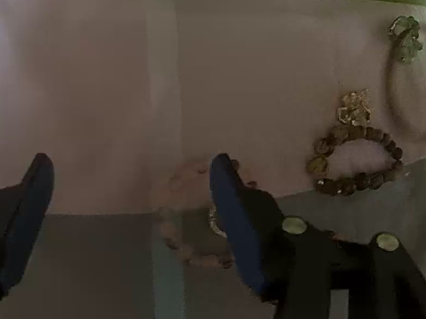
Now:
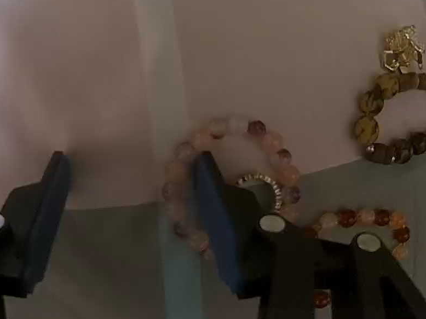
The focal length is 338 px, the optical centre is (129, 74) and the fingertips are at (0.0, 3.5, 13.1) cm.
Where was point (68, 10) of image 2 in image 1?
[93, 50]
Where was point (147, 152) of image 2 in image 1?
[145, 177]
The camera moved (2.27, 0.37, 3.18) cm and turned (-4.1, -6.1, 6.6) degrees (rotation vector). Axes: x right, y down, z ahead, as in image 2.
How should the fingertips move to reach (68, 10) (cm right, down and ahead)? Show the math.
Same point in image 1: (93, 50)
Lens distortion: small
With the camera's turn undone = (93, 50) rotated by (4.1, 6.1, -6.6) degrees = (125, 28)
Shift in x = 125 − 68 = 57 px
Pixels from centre = 125 − 129 = -4 px
Depth = (focal length × move right − pixels from centre × move ahead) / shift = (338 × 2.27 − (-4) × 3.18) / 57 = (767.26 − (-12.72)) / 57 = 779.98 / 57 = 13.7 cm
Right of the camera = (x − centre x) × depth / focal length = (68 − 129) × 13.7 / 338 = -2.5 cm
Down from the camera = (y − centre y) × depth / focal length = (10 − 74) × 13.7 / 338 = -2.6 cm
From the fingertips = (right, down, depth) − fingertips = (-2.5, -2.6, 13.7) − (0.0, 3.5, 13.1) = (-2.5, -6.1, 0.6) cm
Would closing now pinch that exact spot? no
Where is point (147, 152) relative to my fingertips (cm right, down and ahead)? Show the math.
Same point in image 1: (145, 177)
Lens distortion: small
With the camera's turn undone = (145, 177) rotated by (4.1, 6.1, -6.6) degrees = (191, 148)
Shift in x = 191 − 147 = 44 px
Pixels from centre = 191 − 129 = 62 px
Depth = (focal length × move right − pixels from centre × move ahead) / shift = (338 × 2.27 − 62 × 3.18) / 44 = (767.26 − 197.16) / 44 = 570.1 / 44 = 13.0 cm
Right of the camera = (x − centre x) × depth / focal length = (147 − 129) × 13.0 / 338 = 0.7 cm
Down from the camera = (y − centre y) × depth / focal length = (152 − 74) × 13.0 / 338 = 3.0 cm
From the fingertips = (right, down, depth) − fingertips = (0.7, 3.0, 13.0) − (0.0, 3.5, 13.1) = (0.7, -0.5, -0.1) cm
Would closing now pinch that exact spot? yes
